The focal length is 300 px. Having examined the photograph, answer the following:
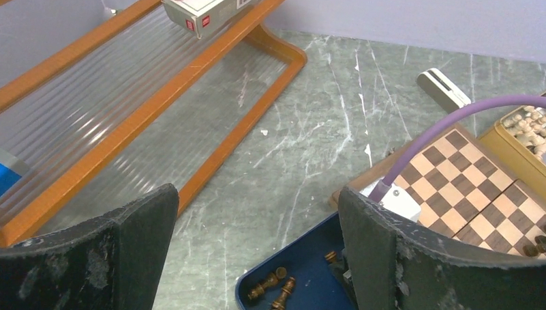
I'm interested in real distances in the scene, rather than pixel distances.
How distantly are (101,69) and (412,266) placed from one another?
0.378 meters

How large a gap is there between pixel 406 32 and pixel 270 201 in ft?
1.581

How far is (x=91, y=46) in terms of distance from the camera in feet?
1.109

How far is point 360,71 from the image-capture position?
595 millimetres

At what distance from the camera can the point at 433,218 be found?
426 millimetres

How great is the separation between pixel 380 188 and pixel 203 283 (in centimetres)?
25.5

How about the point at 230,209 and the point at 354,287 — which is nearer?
the point at 354,287

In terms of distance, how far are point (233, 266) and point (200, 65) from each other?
10.14 inches

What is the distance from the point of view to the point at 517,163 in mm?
489

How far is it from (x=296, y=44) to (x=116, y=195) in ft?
1.457

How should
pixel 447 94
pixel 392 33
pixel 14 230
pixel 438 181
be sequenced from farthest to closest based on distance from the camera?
pixel 392 33 > pixel 447 94 > pixel 438 181 > pixel 14 230

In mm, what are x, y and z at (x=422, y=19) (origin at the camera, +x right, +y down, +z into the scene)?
(306, -278, 603)

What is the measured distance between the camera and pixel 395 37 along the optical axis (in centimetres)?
64.4

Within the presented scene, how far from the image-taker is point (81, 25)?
1.798 feet

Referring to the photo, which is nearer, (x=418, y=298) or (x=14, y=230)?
(x=418, y=298)

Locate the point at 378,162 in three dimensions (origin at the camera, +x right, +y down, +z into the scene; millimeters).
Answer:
(176, 13, 493)

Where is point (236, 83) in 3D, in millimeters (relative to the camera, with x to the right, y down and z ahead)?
(-67, -130, 537)

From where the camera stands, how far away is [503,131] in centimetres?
48.7

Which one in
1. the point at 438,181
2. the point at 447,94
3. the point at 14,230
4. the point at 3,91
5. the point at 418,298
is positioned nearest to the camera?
the point at 418,298

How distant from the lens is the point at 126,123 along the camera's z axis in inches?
11.51

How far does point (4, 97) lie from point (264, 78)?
0.373m

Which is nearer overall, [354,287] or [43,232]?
[354,287]

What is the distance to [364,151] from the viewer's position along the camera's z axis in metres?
0.501
